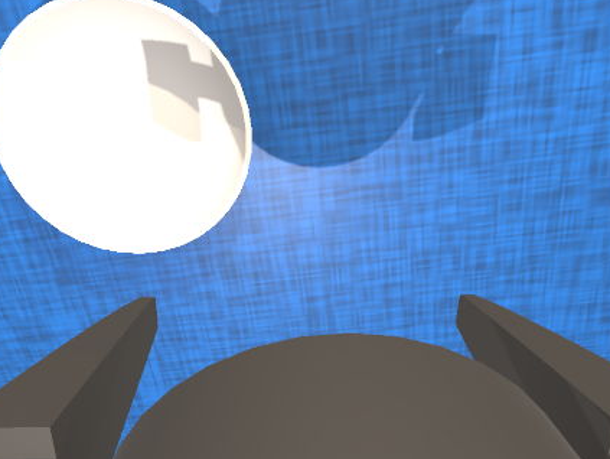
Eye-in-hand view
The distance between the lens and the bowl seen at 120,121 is 23.0 centimeters.
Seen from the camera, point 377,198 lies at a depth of 26.2 centimeters.
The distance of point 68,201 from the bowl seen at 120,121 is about 5.6 centimeters.
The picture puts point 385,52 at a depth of 22.7 centimeters.
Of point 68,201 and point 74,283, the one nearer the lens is point 68,201.
